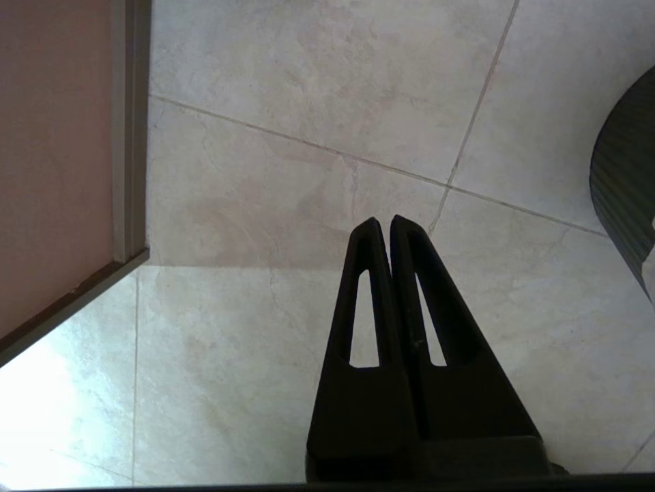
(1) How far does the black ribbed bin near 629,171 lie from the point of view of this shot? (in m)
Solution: Looks like 0.290 m.
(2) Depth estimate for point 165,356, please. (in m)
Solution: Roughly 0.589 m.
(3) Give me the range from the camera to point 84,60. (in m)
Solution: 0.362 m, roughly.
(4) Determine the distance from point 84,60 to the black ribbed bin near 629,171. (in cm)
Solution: The distance is about 41.8 cm.
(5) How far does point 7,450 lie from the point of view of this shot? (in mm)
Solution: Looks like 770 mm.
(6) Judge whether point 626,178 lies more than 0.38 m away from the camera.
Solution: no
